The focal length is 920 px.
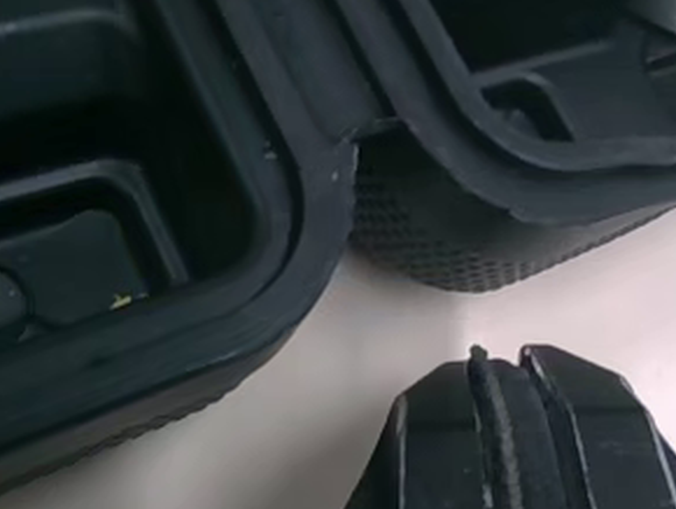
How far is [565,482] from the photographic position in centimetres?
6.8

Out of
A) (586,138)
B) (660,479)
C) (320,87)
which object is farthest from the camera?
(586,138)

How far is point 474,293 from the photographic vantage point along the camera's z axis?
0.403 feet

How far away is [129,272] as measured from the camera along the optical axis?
3.99 inches

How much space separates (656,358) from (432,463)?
0.069m

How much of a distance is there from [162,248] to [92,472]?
26 mm

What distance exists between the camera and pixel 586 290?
0.129 meters

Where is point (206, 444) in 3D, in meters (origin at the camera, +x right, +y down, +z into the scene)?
(-0.015, 0.022, 0.106)

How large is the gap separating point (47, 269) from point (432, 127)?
43 mm

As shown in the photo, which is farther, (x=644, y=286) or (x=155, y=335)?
(x=644, y=286)

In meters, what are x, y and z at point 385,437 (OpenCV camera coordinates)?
(0.004, 0.016, 0.079)

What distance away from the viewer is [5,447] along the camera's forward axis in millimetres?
72

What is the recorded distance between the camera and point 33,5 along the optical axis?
0.093 m

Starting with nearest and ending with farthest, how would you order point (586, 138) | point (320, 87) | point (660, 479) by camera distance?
1. point (660, 479)
2. point (320, 87)
3. point (586, 138)

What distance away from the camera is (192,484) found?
0.339 feet

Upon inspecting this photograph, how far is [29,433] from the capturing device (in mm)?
73

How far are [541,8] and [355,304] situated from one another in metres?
0.045

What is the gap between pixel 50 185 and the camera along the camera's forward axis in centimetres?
10.2

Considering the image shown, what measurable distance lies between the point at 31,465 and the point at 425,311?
5.6cm

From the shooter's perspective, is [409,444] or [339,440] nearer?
[409,444]

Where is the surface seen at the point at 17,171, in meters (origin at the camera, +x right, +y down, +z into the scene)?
(-0.034, -0.009, 0.102)

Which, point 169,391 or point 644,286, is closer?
point 169,391
